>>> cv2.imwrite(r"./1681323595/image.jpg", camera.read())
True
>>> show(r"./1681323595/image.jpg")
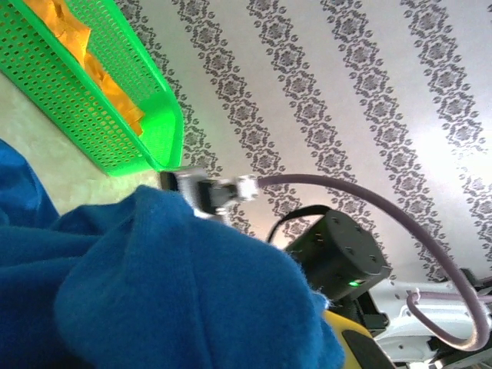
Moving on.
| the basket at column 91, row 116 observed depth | 37.7 centimetres |
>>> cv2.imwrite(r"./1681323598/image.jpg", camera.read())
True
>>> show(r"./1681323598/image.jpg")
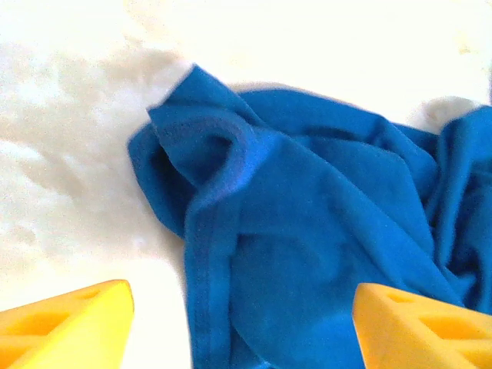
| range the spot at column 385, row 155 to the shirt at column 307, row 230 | 6.7 centimetres |
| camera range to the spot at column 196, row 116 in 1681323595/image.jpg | 68.2 centimetres |
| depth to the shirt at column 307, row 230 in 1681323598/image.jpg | 13.8 centimetres |
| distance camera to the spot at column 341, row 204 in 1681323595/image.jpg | 69.8 centimetres |
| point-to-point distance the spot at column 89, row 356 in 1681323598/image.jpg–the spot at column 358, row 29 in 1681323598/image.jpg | 25.5 centimetres |
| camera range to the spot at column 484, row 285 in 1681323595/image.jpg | 71.1 centimetres |
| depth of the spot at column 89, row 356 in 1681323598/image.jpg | 7.0 centimetres |
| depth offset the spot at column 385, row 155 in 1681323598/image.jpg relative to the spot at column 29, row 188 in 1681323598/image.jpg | 2.7 centimetres |
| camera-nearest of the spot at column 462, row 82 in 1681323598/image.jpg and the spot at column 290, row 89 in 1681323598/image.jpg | the spot at column 290, row 89 in 1681323598/image.jpg |
